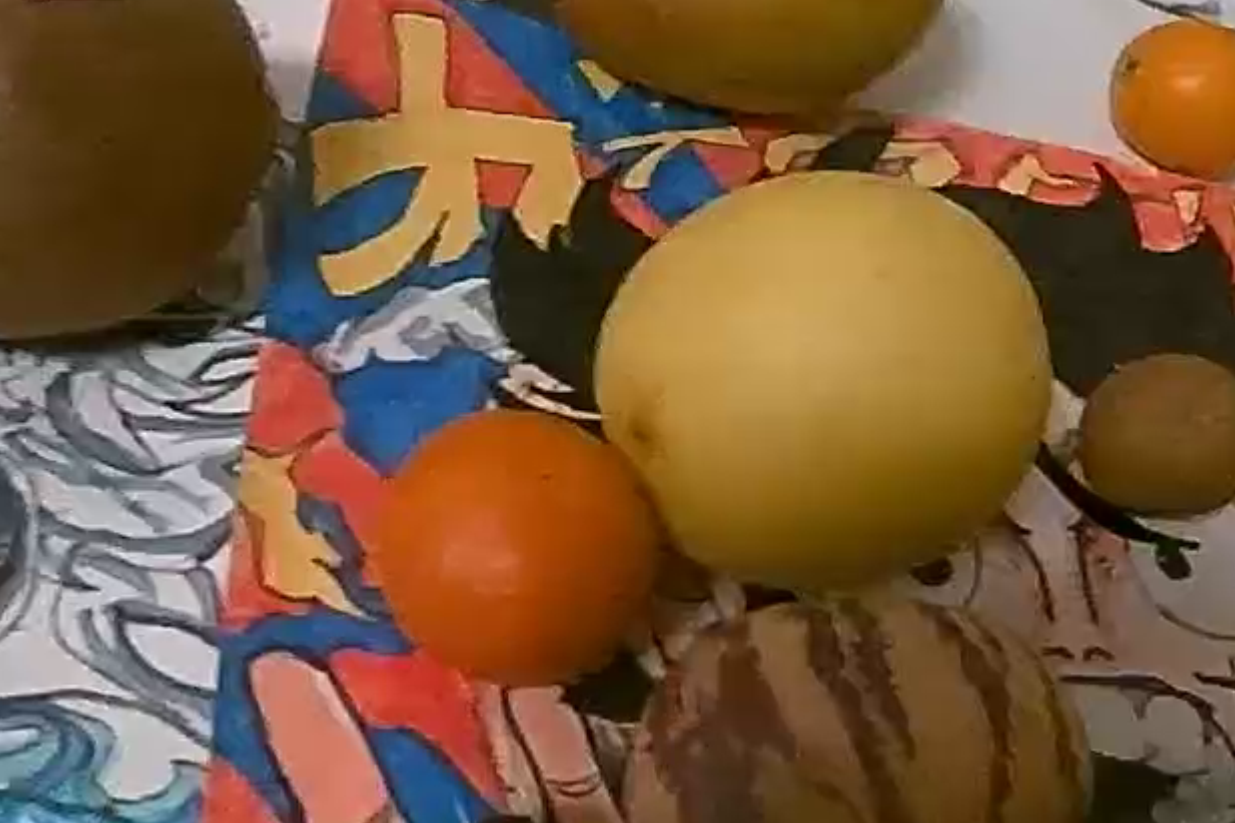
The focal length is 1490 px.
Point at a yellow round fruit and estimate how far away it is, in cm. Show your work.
Pixel: (825, 383)
Edge pixels: (649, 492), (1018, 263)
Size in pixels = sqrt((1018 - 649)^2 + (492 - 263)^2) = 434 px
Real size ≈ 5.5 cm
Depth = focal length * real size / size in pixels = 1490 * 5.5 / 434 = 18.9 cm
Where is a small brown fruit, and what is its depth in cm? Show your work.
Pixel: (1169, 433)
Edge pixels: (1168, 353), (1168, 519)
Size in pixels = 519 - 353 = 166 px
Real size ≈ 2.6 cm
Depth = focal length * real size / size in pixels = 1490 * 2.6 / 166 = 23.3 cm
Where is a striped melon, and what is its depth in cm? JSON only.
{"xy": [855, 813], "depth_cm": 14.2}
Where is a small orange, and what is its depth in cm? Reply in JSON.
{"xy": [1189, 93], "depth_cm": 29.8}
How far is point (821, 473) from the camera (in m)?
0.177
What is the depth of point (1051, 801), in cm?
15.0
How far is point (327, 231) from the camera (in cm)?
20.7
